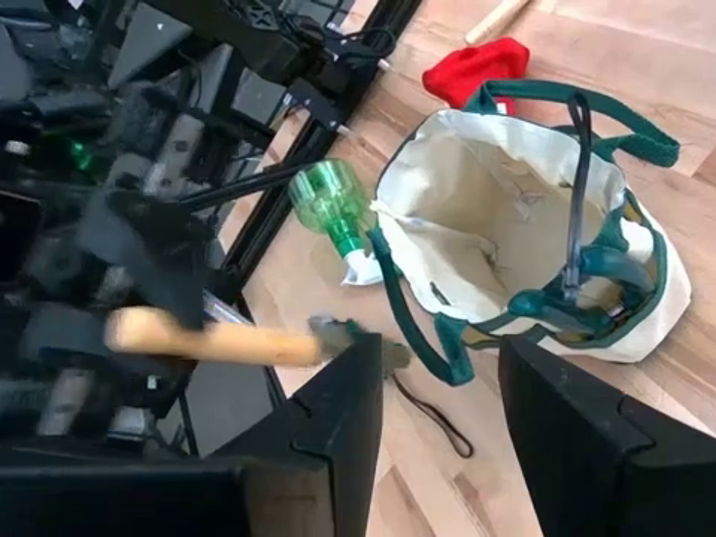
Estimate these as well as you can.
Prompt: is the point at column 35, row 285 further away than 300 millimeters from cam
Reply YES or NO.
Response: NO

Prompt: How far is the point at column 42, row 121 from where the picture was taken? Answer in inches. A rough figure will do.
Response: That's 12 inches.

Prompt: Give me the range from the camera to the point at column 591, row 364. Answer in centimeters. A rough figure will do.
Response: About 36 centimeters from the camera.

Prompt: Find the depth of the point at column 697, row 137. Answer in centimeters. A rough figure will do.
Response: That's 34 centimeters.

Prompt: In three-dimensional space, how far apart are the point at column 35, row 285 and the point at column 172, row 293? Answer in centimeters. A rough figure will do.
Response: They're about 9 centimeters apart.

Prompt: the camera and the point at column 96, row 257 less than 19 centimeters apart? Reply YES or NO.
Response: NO

